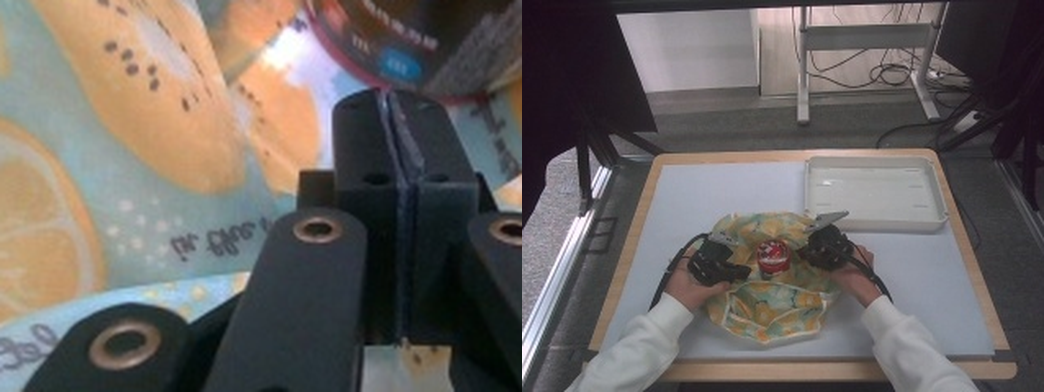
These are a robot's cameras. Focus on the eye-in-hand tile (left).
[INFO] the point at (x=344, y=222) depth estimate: 8 cm
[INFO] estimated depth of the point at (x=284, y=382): 5 cm
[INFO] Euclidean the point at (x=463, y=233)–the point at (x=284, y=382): 3 cm
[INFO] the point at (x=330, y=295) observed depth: 6 cm
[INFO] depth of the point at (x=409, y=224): 8 cm
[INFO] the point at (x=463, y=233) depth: 8 cm
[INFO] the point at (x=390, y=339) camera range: 9 cm
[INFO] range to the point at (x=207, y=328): 7 cm
